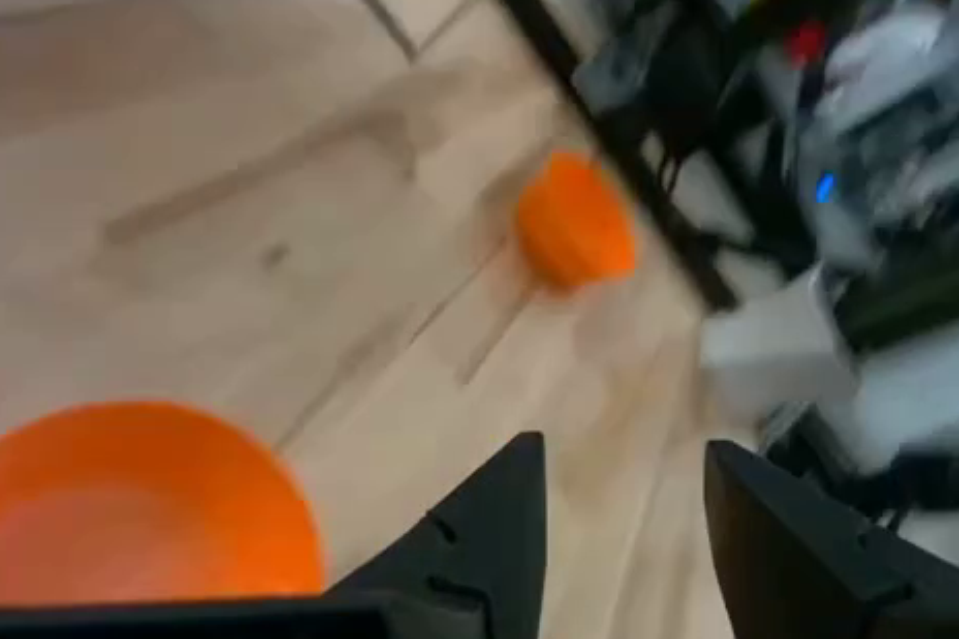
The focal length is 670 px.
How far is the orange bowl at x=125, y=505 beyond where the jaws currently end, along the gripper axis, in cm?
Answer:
9.7
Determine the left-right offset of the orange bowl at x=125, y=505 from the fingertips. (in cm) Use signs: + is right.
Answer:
-16.4
